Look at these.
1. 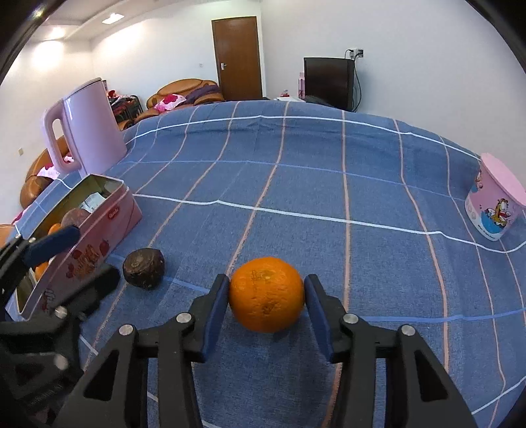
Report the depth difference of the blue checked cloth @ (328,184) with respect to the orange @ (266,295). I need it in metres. 0.121
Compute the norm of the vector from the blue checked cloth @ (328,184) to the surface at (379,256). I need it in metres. 0.104
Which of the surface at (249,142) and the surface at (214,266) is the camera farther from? surface at (249,142)
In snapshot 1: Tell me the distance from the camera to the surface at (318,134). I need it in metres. 0.262
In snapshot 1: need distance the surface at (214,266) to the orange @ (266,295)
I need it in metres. 0.069
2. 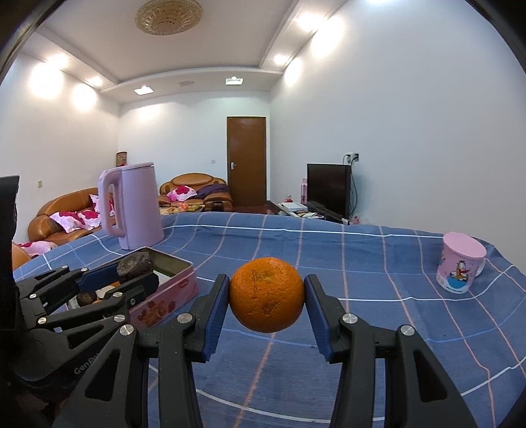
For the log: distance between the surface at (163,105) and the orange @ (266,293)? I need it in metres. 4.921
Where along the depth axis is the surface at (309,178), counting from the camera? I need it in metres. 2.140
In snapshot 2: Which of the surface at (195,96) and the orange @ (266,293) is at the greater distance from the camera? surface at (195,96)
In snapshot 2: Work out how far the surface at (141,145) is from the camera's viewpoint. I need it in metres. 3.608
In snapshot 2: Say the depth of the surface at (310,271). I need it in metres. 0.356
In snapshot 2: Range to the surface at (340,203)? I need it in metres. 1.635
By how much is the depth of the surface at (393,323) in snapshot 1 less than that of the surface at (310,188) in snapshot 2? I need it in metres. 2.040
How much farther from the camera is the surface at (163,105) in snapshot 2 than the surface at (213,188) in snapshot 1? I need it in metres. 3.273
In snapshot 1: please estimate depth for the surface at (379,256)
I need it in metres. 0.149
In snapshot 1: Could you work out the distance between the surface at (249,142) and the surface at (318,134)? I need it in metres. 0.101
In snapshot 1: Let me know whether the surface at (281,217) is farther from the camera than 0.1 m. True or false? true
